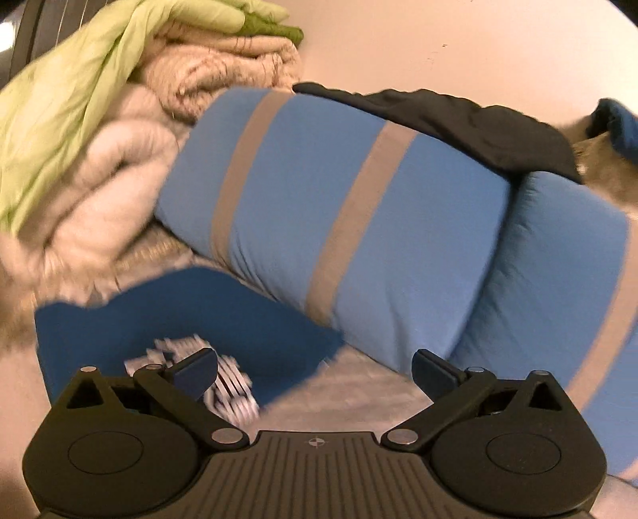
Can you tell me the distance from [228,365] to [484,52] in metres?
0.741

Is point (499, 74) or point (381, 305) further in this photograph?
point (499, 74)

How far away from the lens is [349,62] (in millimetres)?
625

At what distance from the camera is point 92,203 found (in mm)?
398

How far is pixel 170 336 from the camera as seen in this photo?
11.53 inches

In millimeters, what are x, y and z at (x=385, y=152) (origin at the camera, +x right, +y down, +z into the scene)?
(86, -159, 347)

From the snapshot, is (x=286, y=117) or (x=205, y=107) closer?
(x=286, y=117)

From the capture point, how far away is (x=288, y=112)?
1.299 ft

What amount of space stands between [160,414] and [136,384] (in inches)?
0.56

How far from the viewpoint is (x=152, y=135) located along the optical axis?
422mm

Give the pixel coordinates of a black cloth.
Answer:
[446,116]

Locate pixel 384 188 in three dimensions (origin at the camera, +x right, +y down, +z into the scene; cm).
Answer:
(8.3, -11.1, 34.9)

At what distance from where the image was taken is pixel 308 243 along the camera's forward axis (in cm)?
39.6

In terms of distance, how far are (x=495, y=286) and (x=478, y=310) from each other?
0.120 ft

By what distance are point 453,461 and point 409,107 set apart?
0.415 metres

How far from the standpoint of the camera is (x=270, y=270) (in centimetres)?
44.0

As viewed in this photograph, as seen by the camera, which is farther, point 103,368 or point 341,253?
point 341,253

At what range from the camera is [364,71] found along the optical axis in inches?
24.13
